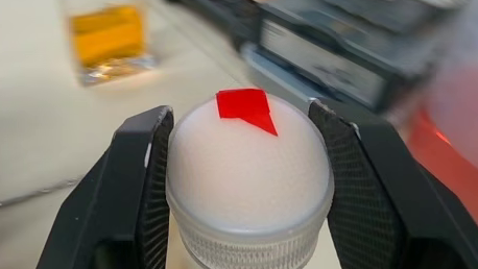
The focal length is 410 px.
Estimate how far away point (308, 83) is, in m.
0.427
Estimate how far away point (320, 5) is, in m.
0.437
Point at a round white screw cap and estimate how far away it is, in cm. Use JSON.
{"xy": [249, 190], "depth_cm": 7.9}
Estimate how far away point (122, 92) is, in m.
0.461
